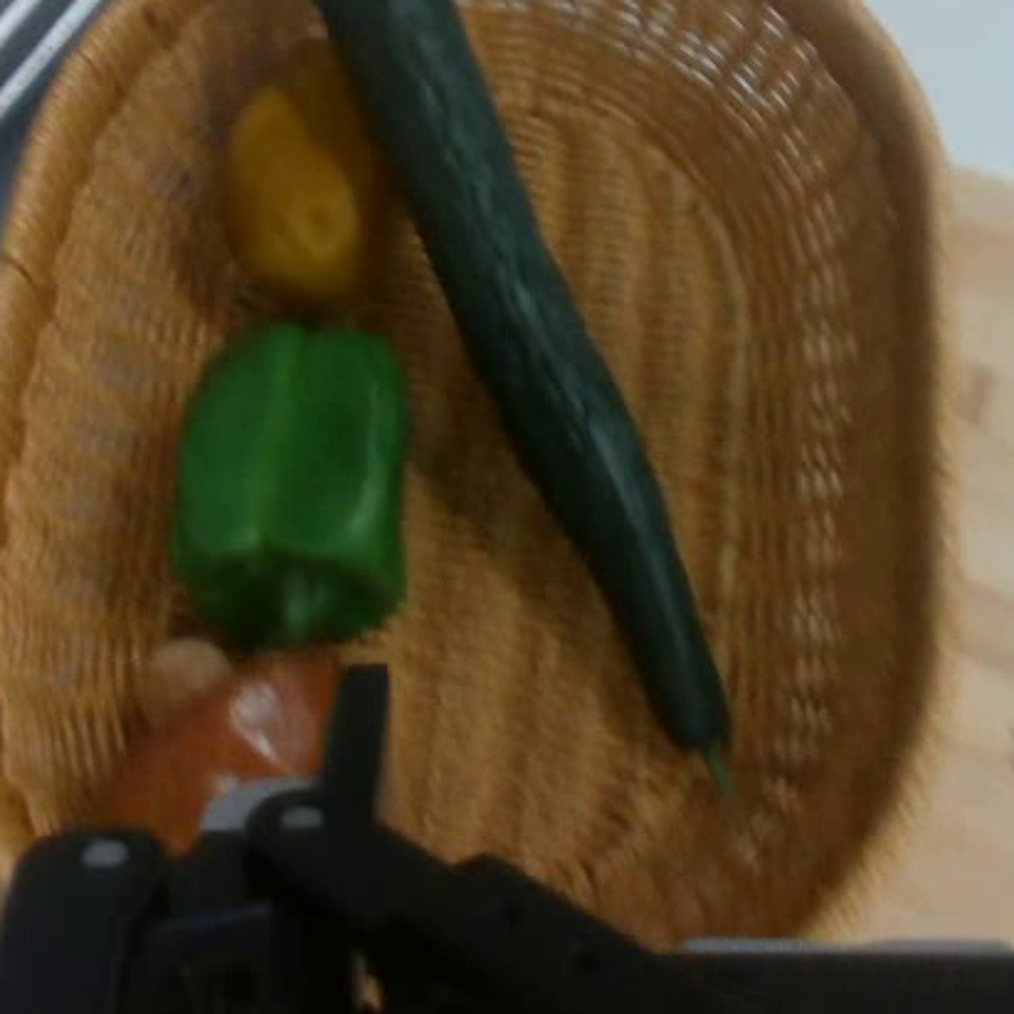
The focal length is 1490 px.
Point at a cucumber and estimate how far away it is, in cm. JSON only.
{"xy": [516, 321], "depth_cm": 41.8}
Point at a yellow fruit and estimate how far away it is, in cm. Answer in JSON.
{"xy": [297, 196], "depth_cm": 44.8}
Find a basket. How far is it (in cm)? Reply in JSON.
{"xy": [901, 220], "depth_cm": 42.9}
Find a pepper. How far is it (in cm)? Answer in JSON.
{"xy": [292, 487], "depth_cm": 39.4}
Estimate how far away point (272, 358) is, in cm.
41.4
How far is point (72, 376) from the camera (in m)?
0.448
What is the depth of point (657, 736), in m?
0.429
